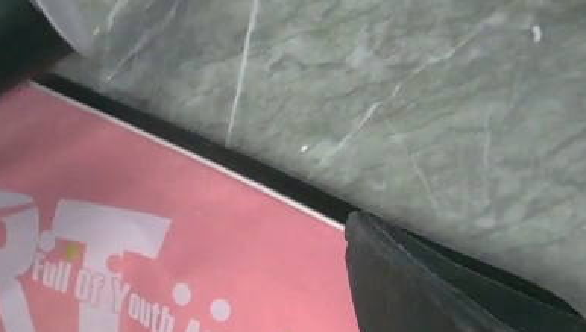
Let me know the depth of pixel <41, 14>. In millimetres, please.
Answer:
~314 mm.
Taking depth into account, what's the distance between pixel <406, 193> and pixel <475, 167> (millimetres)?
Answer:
~36 mm.
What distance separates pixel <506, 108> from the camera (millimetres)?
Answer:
~342 mm.
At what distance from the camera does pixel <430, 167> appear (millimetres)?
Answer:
~352 mm.
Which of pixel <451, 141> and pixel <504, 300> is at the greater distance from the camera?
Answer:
Pixel <451, 141>.
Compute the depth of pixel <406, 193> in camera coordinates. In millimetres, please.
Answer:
~355 mm.
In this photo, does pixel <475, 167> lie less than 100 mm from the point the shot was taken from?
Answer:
No.
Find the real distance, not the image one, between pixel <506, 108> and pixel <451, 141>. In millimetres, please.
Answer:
~30 mm.
